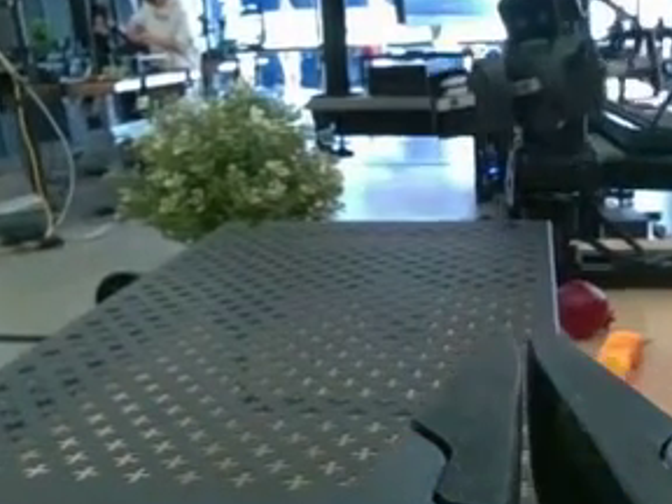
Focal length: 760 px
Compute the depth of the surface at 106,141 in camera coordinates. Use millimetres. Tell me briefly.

Close to 5298 millimetres.

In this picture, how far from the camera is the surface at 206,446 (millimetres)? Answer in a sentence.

It's 245 millimetres away.

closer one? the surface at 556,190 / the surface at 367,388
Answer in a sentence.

It's the surface at 367,388.

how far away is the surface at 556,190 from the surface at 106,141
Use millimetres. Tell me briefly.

4935 millimetres

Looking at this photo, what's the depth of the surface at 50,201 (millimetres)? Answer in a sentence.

The camera is 5065 millimetres from the surface at 50,201.

